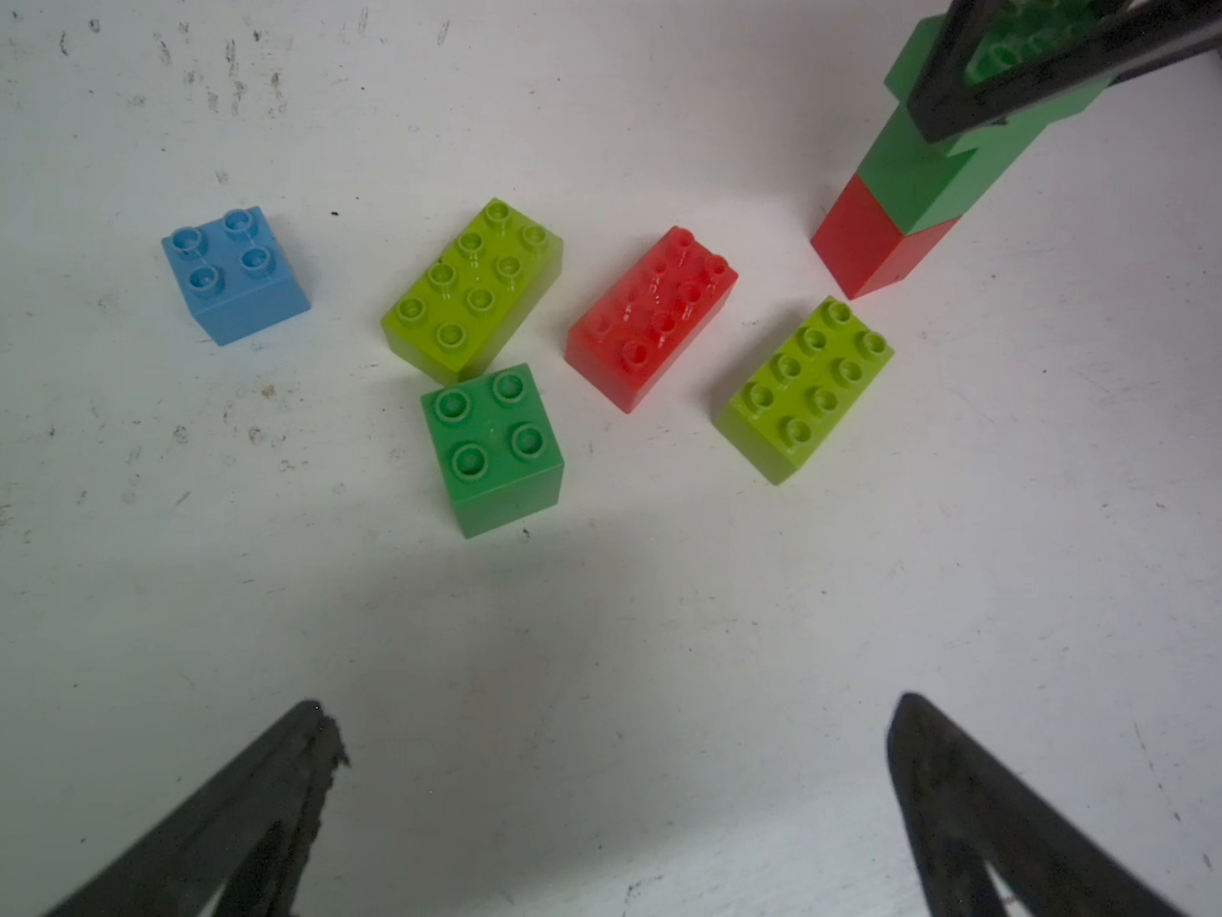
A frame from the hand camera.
Which one is closer to the lens, the lime brick at (469, 290) or the dark green square brick at (492, 443), in this image?
(A) the dark green square brick (B) the lime brick
A

Which one is closer to the lens, the red base brick at (861, 240) or the blue brick at (234, 276), in this image?
(A) the blue brick (B) the red base brick
A

Distance between the red oblong brick at (649, 319) and the blue brick at (234, 276) please
(A) 23 centimeters (B) 14 centimeters
B

Let me know the depth of the red oblong brick at (649, 319).
(A) 12 centimeters (B) 4 centimeters (C) 20 centimeters (D) 7 centimeters
C

distance the dark green square brick at (492, 443) and the red base brick at (861, 240)
(A) 10 centimeters (B) 16 centimeters (C) 6 centimeters
B

